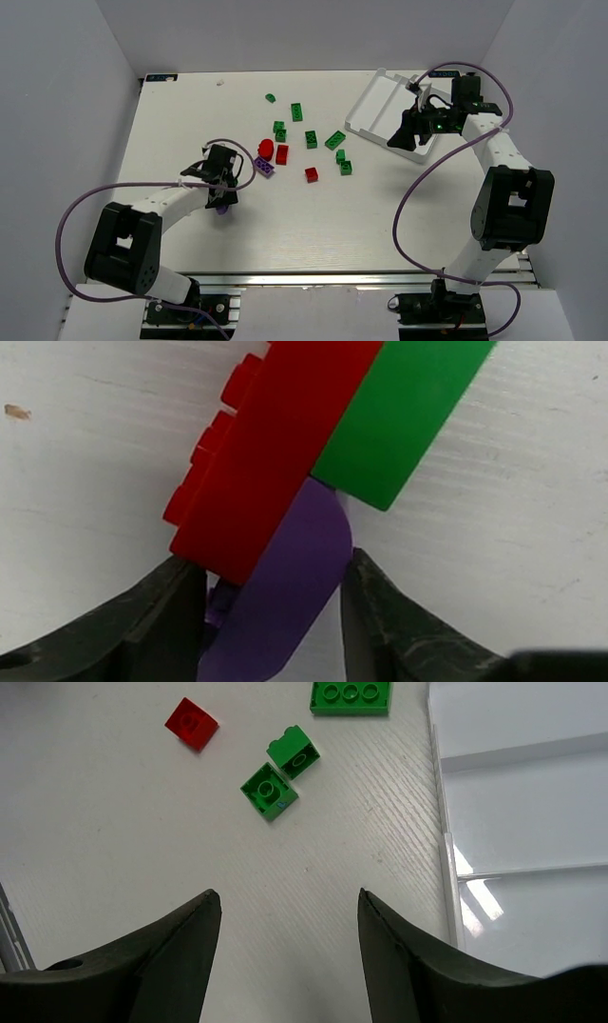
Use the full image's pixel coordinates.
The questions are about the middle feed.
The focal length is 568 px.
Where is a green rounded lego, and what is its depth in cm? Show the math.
Location: (412, 397)
Endpoints: (371, 366), (449, 416)
Size in the image = √((449 − 371)² + (416 − 366)²) = 93 px
True size ≈ 2.1 cm
Distance from the camera = focal length × true size ÷ size in the image = 568 × 2.1 ÷ 93 = 12.8 cm
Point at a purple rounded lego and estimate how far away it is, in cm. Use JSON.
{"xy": [276, 599], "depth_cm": 13.8}
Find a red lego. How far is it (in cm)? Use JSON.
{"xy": [276, 433], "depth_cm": 12.3}
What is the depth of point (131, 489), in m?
0.157
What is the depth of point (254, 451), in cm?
12.4
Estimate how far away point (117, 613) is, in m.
0.096
